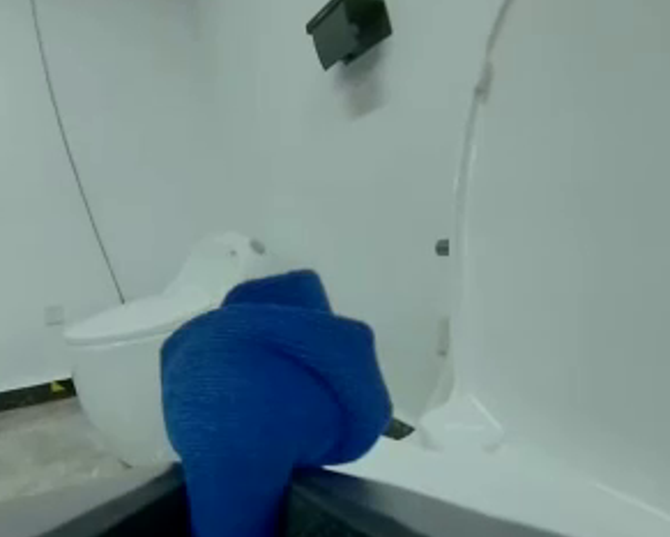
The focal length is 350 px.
- Give me the depth of the spot at pixel (242, 194).
- About 57.2 inches.
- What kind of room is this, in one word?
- Bathroom
- what is distance between the spot at pixel (155, 406) and the cloth at (252, 464)
- About 31.8 inches.
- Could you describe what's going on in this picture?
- A gripper is holding a bunched-up blue cloth in front of the camera. Behind it are a white toilet with its lid down, pale walls and a dark fixture mounted high on the wall. A glossy white surface fills the right side.
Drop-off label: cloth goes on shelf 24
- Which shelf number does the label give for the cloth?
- Shelf 24
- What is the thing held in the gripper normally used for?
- Wiping and cleaning surfaces
